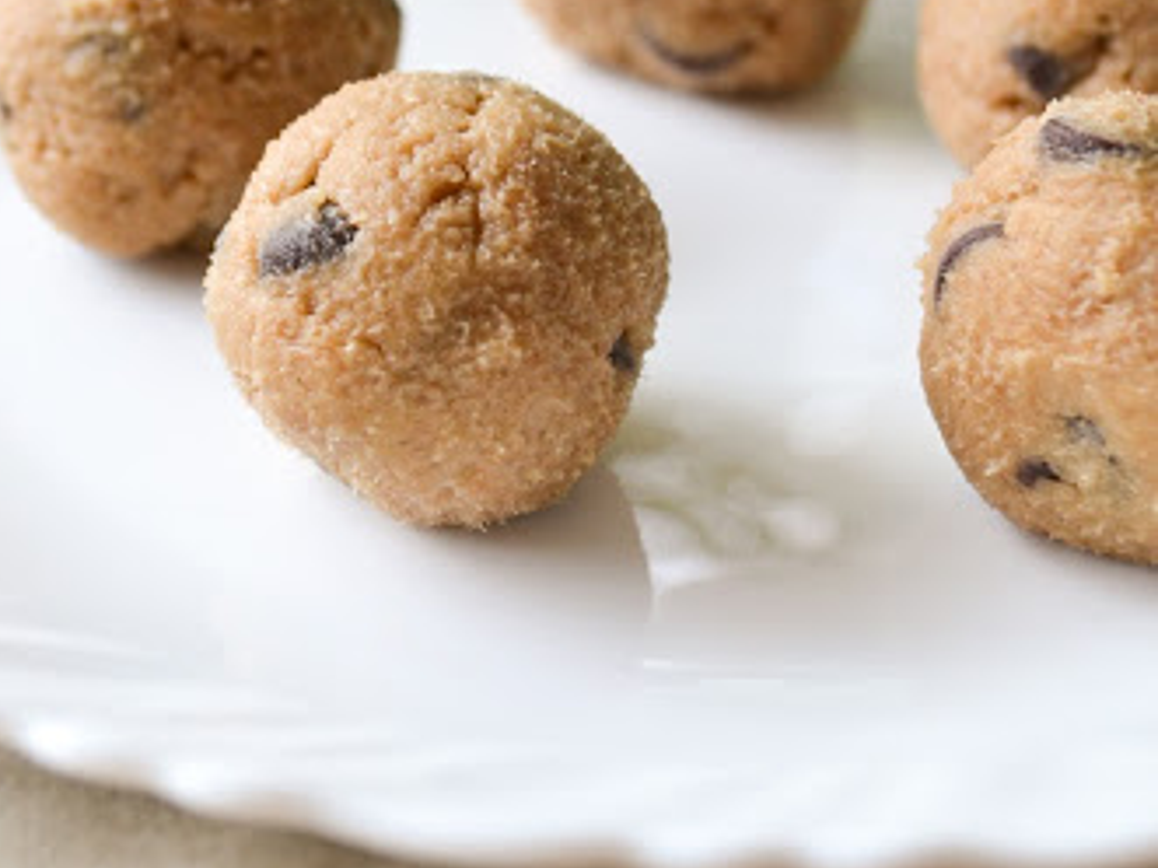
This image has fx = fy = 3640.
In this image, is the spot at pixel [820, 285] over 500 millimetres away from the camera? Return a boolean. False
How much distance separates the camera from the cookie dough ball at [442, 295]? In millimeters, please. 272 millimetres
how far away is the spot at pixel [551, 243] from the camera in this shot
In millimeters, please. 275 millimetres
